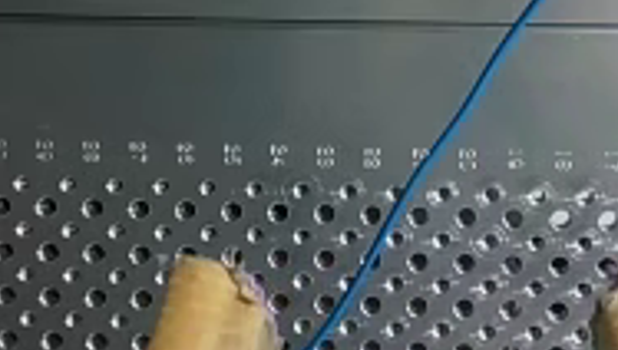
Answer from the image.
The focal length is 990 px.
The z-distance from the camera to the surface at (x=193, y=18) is 421 mm.
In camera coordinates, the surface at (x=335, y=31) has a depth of 408 mm.
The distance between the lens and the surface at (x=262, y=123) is 421 mm.
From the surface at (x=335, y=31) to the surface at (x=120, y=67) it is 92 mm.
